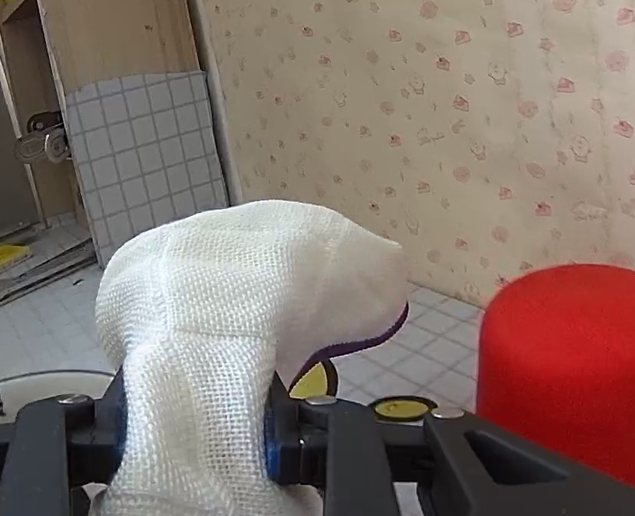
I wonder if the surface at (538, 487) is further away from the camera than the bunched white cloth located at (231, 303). No.
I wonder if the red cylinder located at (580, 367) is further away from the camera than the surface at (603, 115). No.
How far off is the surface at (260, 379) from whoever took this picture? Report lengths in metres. The surface at (260, 379) sits about 0.110 metres away.
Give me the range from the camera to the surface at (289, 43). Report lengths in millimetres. 398 millimetres.
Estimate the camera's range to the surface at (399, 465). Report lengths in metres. 0.090 metres, roughly.
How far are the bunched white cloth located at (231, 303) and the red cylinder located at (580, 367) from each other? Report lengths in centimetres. I'd say 10.5 centimetres.
